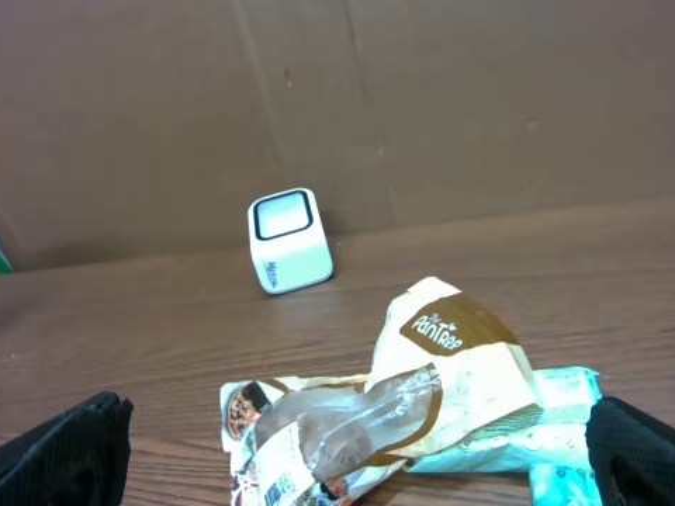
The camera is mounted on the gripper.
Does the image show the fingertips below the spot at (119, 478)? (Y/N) N.
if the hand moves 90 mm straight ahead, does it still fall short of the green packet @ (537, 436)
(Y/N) Y
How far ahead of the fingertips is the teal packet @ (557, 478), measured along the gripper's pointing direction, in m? About 0.097 m.
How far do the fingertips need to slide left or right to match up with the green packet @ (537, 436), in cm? It comes to 9.7 cm to the right.
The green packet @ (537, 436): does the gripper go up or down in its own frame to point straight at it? The gripper should go down.
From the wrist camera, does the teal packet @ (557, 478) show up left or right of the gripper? It's right for the teal packet @ (557, 478).
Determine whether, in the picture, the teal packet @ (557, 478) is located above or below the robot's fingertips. In the picture, the teal packet @ (557, 478) is below the robot's fingertips.
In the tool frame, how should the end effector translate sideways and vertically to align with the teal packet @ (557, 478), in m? Go 0.099 m to the right and 0.139 m down.
